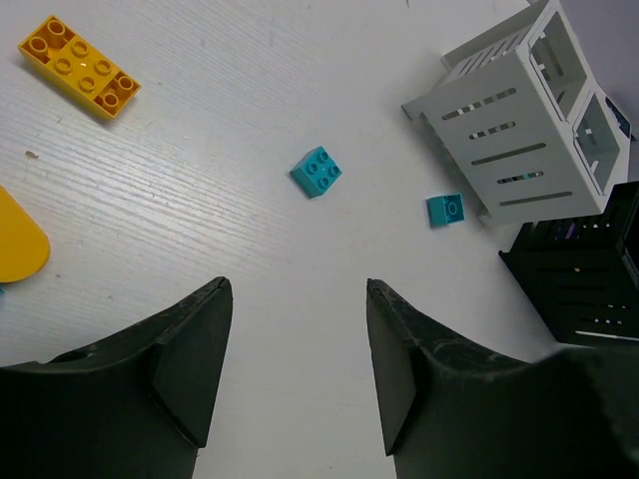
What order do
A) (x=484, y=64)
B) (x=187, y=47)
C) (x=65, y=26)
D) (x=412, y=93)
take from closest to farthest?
(x=65, y=26)
(x=187, y=47)
(x=484, y=64)
(x=412, y=93)

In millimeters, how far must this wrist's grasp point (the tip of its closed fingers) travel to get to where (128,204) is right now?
185

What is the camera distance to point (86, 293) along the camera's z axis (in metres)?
0.261

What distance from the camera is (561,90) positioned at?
394 millimetres

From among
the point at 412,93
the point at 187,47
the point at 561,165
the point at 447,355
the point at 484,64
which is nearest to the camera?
the point at 447,355

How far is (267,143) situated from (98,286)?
0.174 metres

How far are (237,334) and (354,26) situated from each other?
324 mm

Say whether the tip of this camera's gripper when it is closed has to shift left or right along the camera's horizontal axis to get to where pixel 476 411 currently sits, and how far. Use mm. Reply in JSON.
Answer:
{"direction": "right", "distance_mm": 28}

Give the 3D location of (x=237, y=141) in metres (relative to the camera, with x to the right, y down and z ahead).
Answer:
(-0.062, -0.085, 0.324)

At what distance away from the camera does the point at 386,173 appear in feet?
1.344

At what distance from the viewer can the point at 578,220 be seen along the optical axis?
1.527 ft

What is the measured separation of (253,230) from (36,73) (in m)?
0.181

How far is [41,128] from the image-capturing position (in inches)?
9.96

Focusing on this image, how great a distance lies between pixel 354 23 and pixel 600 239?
346mm

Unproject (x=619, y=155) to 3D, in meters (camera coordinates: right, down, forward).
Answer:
(0.326, -0.094, 0.411)

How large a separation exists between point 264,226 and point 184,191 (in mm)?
71

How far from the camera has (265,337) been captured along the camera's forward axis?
32.7cm

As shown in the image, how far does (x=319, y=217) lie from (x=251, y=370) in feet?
0.482

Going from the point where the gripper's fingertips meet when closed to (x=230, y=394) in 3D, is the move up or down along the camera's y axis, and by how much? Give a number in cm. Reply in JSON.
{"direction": "down", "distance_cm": 10.3}

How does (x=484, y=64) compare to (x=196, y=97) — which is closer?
(x=196, y=97)

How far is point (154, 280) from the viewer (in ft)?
0.932

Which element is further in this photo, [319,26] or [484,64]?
[319,26]

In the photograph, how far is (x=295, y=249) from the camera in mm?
347

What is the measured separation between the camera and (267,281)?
1.087 feet

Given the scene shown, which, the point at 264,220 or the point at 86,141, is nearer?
the point at 86,141

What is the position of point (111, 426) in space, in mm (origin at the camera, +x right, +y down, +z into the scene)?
(-32, 29, 62)

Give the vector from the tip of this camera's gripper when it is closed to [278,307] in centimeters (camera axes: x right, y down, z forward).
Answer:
(-2.4, 3.8, 18.6)
